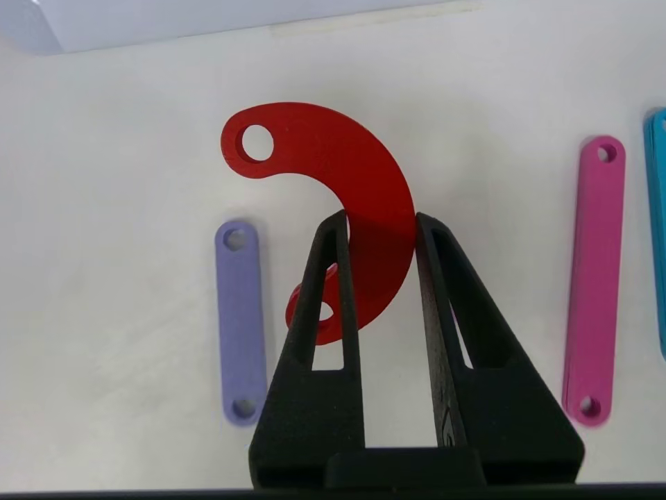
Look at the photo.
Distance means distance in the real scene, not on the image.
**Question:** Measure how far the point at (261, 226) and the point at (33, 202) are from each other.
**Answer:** Around 106 mm, point to point.

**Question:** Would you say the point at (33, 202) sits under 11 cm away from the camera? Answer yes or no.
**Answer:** No

